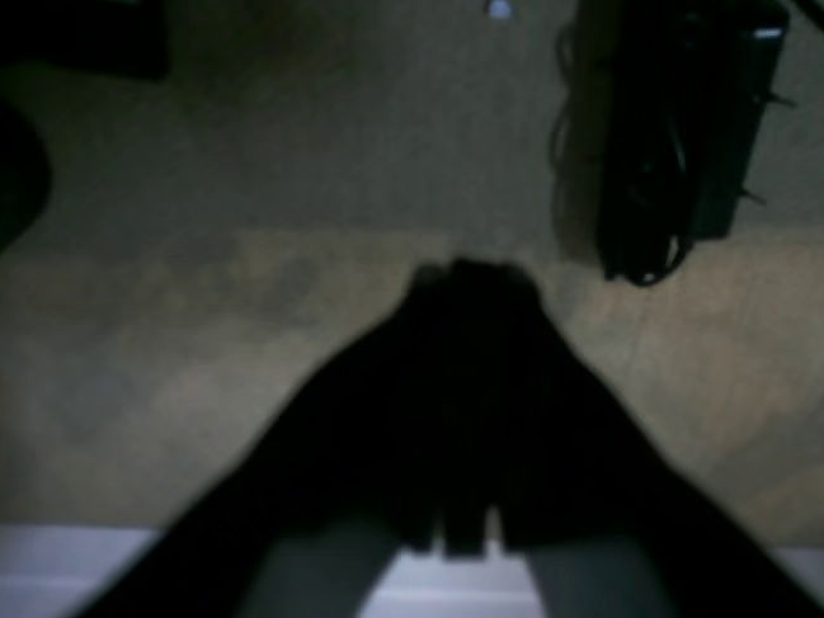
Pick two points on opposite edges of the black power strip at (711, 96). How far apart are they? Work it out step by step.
True size ≈ 12.1 cm
Endpoints: (617, 78), (765, 107)
Size in the image = sqrt((765 - 617)^2 + (107 - 78)^2) = 151 px
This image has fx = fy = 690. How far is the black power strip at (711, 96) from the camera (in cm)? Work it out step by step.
Distance from the camera = focal length * true size / size in the image = 690 * 12.1 / 151 = 55.3 cm
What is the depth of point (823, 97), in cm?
62.8
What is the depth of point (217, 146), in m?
0.674
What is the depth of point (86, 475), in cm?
104.5
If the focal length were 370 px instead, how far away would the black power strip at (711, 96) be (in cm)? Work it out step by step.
Distance from the camera = focal length * true size / size in the image = 370 * 12.1 / 151 = 29.6 cm
